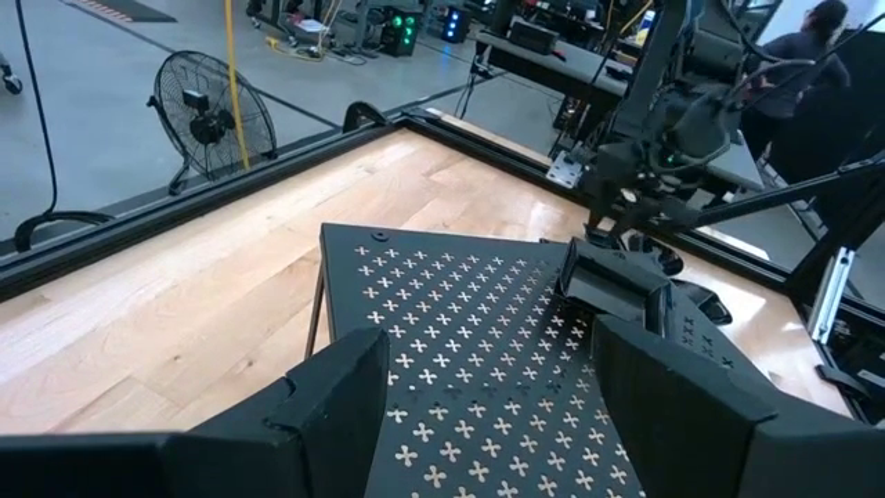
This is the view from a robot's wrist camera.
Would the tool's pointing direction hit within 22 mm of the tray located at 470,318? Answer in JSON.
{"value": false}
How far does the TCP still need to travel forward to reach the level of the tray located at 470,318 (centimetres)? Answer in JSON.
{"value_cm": 9.7}
